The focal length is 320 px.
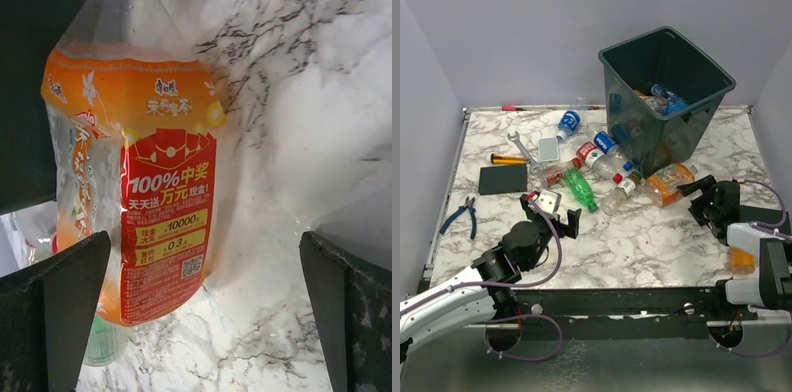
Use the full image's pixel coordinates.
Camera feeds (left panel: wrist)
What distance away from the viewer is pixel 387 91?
109 millimetres

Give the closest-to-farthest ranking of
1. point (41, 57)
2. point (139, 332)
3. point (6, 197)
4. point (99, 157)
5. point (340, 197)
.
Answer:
1. point (340, 197)
2. point (99, 157)
3. point (41, 57)
4. point (6, 197)
5. point (139, 332)

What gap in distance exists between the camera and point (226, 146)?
0.583 ft

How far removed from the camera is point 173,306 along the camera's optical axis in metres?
0.179

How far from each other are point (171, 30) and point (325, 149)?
0.383ft

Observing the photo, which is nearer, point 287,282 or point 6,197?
point 287,282

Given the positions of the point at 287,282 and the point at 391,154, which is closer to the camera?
the point at 391,154

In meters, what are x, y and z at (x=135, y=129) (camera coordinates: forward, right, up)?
(0.131, -0.024, 0.027)

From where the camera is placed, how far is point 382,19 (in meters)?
0.106

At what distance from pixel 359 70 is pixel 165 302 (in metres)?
0.142

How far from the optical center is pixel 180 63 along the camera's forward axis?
14.9 centimetres

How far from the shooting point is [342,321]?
0.329ft

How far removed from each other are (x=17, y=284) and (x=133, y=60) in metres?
0.098

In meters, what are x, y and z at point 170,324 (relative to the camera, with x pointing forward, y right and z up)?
(0.275, -0.022, -0.110)

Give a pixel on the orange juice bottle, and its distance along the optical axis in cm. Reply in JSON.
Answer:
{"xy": [154, 188], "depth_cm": 14.1}

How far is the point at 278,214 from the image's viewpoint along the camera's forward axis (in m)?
0.159

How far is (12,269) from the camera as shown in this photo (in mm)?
862

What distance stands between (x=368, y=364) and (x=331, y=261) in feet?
0.117
